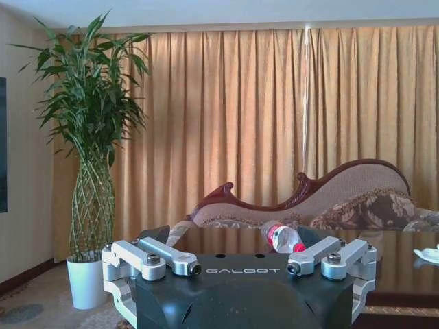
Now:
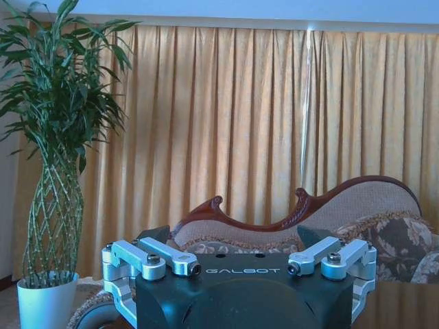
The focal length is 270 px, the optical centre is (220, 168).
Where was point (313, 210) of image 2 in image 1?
[313, 191]
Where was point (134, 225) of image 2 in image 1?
[155, 212]
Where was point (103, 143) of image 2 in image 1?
[126, 140]
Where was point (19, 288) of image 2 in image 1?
[69, 262]
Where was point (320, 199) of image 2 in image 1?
[319, 181]
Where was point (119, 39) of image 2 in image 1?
[134, 47]
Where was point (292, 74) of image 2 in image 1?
[292, 70]
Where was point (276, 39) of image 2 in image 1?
[276, 38]
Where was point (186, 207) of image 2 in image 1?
[202, 193]
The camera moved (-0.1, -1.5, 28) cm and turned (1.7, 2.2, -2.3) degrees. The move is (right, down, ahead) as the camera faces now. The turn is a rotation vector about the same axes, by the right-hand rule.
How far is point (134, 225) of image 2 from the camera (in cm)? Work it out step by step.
Same point in image 1: (155, 212)
Lens distortion: small
With the camera's turn undone = (155, 212) rotated by (-1.7, -2.2, 2.3) degrees = (142, 218)
Parallax in x = 142 − 134 = 8 px, too small to triangulate
Depth by eye ≈ 234.6 cm
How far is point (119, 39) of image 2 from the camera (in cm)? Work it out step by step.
Same point in image 1: (134, 47)
Lens distortion: small
With the camera's turn undone = (134, 47) rotated by (-1.7, -2.2, 2.3) degrees = (128, 51)
Parallax in y = 51 − 39 = 12 px
Pixels from centre = 51 − 168 = -117 px
Depth = (focal length × move down − pixels from centre × move ahead) / parallax = (270 × (-1.5) − (-117) × 28) / 12 = (-405 − (-3276)) / 12 = 2871 / 12 = 239.2 cm
